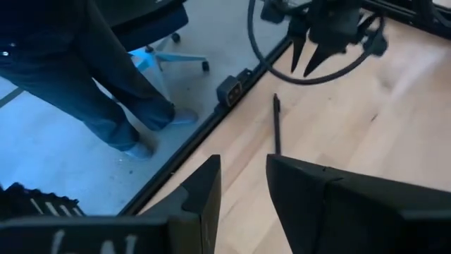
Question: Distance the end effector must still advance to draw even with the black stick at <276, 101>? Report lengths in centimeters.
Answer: 36.4 centimeters

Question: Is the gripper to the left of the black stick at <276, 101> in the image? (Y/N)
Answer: Y

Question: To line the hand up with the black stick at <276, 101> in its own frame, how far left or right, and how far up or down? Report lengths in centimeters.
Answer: right: 9.6 centimeters, then down: 6.5 centimeters

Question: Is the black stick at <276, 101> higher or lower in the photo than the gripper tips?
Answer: higher

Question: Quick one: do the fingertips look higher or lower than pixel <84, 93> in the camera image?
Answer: lower

